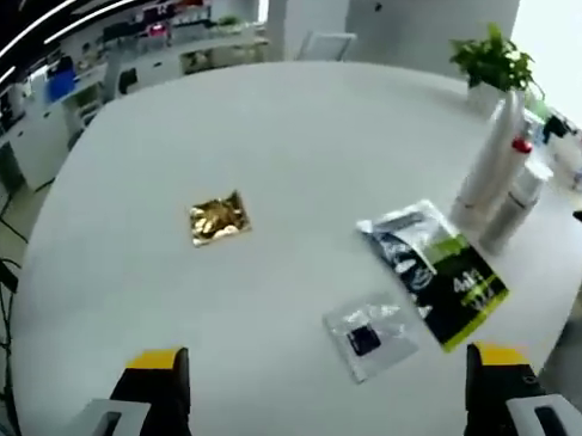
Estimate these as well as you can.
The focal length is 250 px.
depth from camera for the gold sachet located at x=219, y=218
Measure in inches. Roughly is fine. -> 11 in
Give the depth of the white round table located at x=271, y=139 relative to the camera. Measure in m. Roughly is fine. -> 0.40 m
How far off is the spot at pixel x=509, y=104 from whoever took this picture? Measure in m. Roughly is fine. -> 0.16 m
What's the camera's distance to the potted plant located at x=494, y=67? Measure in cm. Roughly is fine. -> 54 cm
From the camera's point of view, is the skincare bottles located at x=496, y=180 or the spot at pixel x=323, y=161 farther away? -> the spot at pixel x=323, y=161
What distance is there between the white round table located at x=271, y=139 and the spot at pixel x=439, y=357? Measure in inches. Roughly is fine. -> 15 in
